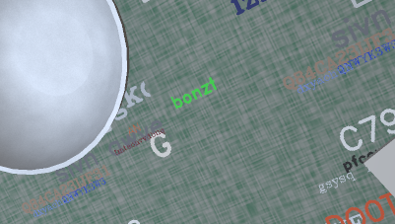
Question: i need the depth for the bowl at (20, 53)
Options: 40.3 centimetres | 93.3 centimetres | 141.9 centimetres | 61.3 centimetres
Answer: 40.3 centimetres

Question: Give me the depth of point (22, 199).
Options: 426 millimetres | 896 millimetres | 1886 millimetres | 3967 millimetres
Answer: 426 millimetres

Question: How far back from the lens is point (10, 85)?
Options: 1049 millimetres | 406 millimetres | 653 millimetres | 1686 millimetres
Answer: 406 millimetres

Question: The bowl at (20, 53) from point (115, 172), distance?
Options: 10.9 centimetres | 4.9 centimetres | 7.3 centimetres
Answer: 10.9 centimetres

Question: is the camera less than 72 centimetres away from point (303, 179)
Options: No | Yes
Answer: Yes

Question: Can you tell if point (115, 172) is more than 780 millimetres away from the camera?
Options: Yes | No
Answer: No

